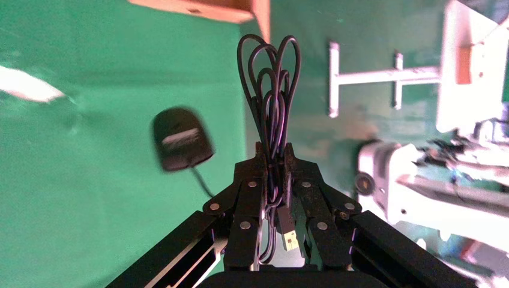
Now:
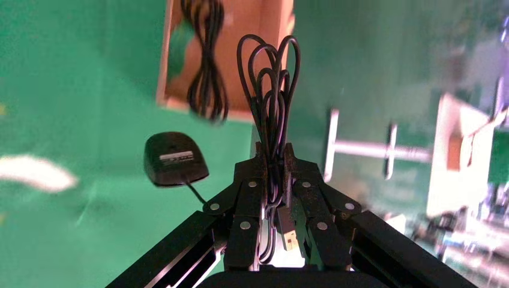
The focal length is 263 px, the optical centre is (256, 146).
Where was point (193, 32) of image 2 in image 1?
out of view
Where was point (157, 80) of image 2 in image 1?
out of view
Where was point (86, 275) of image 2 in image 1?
[93, 184]
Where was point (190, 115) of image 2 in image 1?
[169, 16]
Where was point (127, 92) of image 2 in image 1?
out of view
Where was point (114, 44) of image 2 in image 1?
out of view
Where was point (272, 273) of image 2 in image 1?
on the gripper
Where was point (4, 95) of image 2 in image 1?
out of view
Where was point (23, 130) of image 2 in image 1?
out of view
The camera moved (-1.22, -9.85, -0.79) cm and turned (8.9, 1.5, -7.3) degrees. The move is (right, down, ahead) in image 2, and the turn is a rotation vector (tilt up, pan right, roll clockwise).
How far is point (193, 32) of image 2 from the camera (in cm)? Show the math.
In image 1: out of view, so can't triangulate
Depth ≈ 41.2 cm
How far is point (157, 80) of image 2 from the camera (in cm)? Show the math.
In image 1: out of view, so can't triangulate
Depth ≈ 38.8 cm
